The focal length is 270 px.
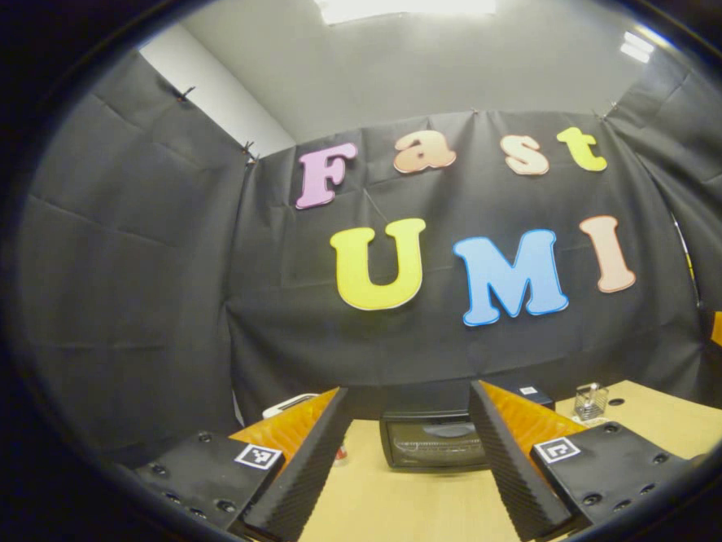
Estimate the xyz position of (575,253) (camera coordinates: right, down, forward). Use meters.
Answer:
(0.741, -0.070, 0.679)

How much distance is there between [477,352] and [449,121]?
1211 millimetres

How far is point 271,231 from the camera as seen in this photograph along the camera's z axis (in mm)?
1120

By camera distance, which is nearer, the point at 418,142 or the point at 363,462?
the point at 363,462

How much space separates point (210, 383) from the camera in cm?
78.9

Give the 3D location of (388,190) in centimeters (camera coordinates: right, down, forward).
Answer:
(10.7, -37.8, 102.5)

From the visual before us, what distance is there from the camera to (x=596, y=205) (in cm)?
67.7

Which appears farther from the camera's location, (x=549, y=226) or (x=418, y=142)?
(x=418, y=142)

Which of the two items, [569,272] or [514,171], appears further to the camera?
[514,171]

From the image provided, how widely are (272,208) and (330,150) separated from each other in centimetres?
45.1

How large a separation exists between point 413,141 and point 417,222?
0.53 meters

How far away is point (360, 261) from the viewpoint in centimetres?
94.0

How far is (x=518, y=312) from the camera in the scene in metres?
0.72

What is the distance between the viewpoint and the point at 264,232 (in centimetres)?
112.5

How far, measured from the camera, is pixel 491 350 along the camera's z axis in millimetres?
723

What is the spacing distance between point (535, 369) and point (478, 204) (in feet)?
2.30

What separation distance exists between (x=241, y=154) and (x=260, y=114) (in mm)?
1670

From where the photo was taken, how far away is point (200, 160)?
106.0cm

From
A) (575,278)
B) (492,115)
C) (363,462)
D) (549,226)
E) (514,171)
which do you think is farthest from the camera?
(492,115)

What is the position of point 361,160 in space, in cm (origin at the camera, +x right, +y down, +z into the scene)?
(-1.5, -59.3, 114.4)

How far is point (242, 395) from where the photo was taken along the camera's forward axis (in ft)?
3.10

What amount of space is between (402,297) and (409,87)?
8.480 ft

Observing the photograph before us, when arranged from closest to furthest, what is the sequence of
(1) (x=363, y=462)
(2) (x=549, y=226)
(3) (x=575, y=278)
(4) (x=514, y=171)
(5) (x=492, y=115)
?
(1) (x=363, y=462), (3) (x=575, y=278), (2) (x=549, y=226), (4) (x=514, y=171), (5) (x=492, y=115)
